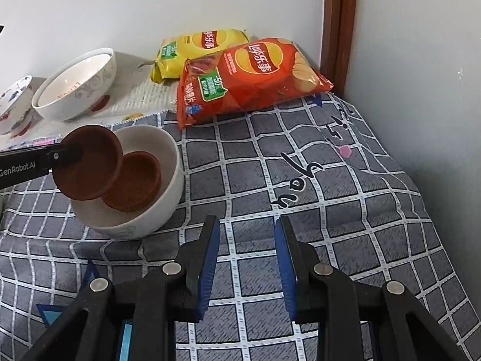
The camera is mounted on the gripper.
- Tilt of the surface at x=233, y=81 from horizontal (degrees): 18 degrees
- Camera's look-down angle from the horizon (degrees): 55 degrees
